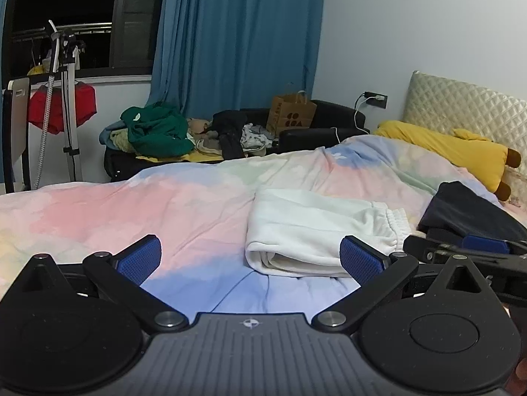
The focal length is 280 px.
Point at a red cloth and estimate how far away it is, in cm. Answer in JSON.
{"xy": [86, 110], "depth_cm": 130.7}
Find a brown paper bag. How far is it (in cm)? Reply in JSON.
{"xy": [293, 110], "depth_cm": 211.0}
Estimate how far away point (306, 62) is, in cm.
234.1
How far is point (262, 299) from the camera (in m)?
0.447
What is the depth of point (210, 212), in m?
0.690
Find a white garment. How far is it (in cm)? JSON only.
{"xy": [297, 231], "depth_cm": 50.5}
